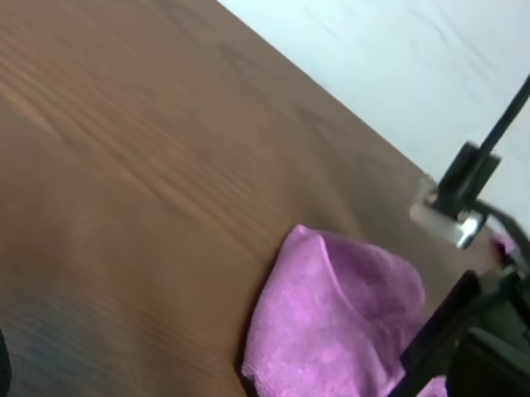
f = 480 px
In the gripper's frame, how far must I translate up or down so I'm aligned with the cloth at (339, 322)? 5.8 inches down
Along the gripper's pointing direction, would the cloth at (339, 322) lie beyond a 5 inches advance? Yes
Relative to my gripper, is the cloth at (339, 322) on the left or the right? right
